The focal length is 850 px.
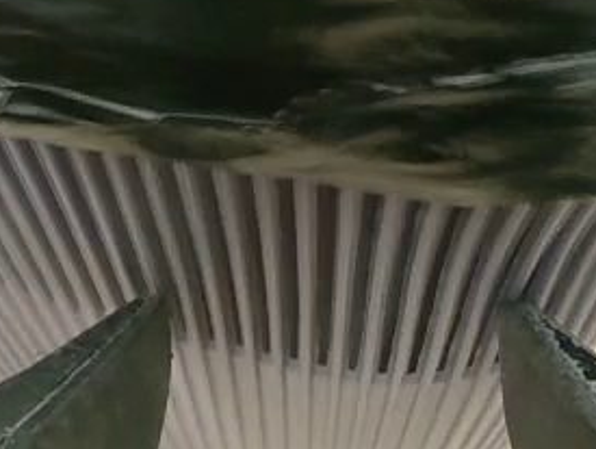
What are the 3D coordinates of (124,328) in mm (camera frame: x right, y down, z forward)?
(-26, 15, 130)

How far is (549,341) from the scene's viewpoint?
0.119 metres

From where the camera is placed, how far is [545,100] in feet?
0.305

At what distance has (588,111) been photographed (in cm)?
9.4

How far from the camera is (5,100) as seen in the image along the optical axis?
0.336 feet

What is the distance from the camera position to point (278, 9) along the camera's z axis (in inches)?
3.47

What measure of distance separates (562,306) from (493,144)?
5.6 cm

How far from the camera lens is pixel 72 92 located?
0.332ft

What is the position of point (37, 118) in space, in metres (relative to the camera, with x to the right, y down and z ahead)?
(-0.031, -0.013, 0.103)

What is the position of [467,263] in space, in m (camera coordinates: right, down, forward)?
(0.026, 0.006, 0.129)

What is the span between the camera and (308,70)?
0.093 metres

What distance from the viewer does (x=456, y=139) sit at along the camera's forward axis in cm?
9.6

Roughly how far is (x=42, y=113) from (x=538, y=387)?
0.076m

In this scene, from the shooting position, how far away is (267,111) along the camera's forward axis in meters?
0.099

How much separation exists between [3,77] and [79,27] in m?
0.013

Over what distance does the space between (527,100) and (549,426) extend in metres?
0.046
